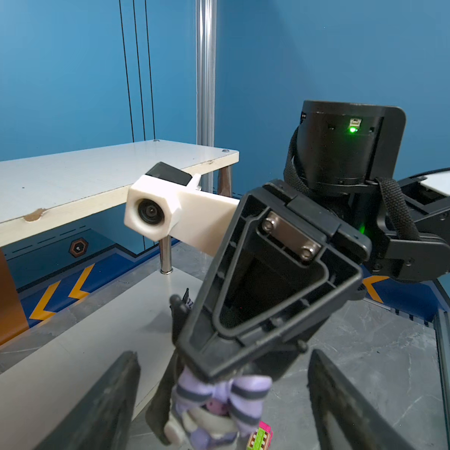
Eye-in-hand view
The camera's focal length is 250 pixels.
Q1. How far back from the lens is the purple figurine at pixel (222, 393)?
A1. 8.3 cm

